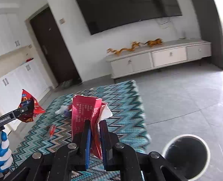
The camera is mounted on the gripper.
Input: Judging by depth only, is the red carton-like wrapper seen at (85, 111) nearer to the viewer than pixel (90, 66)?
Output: Yep.
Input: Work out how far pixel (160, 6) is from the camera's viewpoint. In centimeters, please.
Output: 129 centimeters.
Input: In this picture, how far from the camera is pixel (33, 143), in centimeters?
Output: The depth is 40 centimeters.
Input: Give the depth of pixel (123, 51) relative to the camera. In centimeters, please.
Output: 168 centimeters, roughly.
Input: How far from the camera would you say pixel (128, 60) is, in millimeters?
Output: That's 1528 millimeters.
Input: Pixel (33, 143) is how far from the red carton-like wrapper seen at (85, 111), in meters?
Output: approx 0.48 meters
